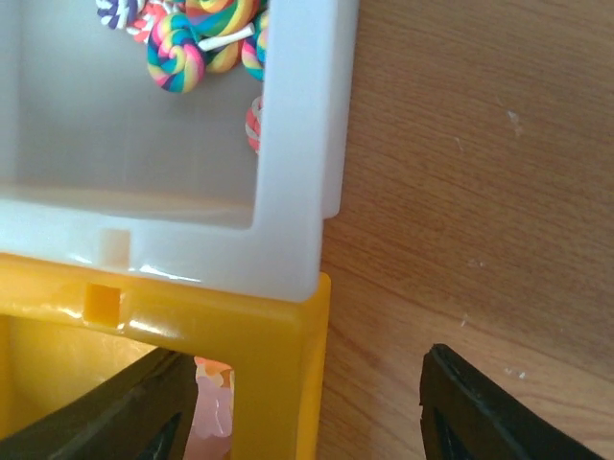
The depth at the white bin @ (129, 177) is 155 mm.
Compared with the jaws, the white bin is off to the left.
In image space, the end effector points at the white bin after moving up.
